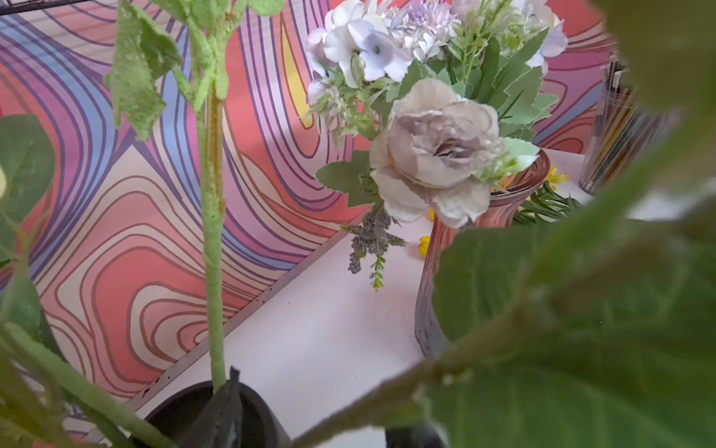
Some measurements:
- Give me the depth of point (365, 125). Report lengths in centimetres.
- 19.0 cm
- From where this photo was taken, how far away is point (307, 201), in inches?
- 21.8 in
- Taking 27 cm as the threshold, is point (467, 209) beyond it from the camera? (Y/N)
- N
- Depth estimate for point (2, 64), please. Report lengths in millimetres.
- 243 mm
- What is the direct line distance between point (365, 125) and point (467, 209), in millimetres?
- 67 mm
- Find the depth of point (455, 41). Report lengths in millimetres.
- 262 mm
